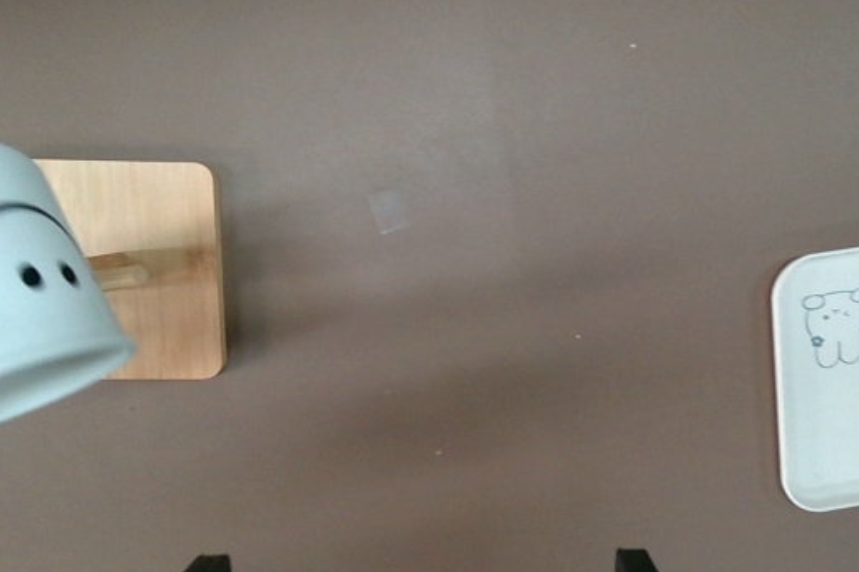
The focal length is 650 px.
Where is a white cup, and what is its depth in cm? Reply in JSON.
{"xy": [22, 326], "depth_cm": 21.6}
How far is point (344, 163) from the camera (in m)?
0.48
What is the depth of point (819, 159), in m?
0.50
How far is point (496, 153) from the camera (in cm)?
48.2
